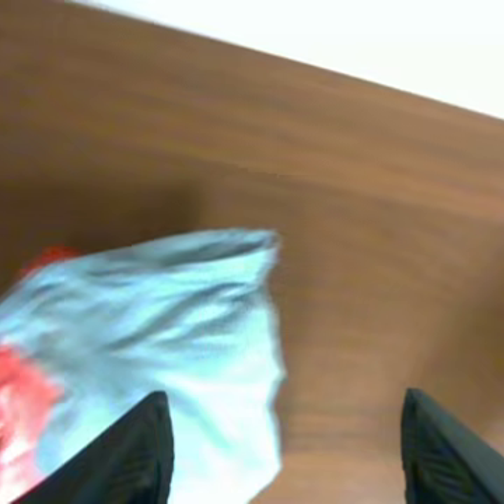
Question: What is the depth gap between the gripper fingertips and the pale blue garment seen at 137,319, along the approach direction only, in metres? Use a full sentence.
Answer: To be level with the pale blue garment seen at 137,319, the gripper must still advance 0.180 metres.

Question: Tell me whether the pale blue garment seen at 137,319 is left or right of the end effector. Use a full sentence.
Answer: Relative to the gripper, the pale blue garment seen at 137,319 is on the left.

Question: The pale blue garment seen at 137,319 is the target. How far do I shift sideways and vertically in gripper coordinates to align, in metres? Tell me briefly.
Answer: Go 0.100 metres to the left and 0.100 metres down.

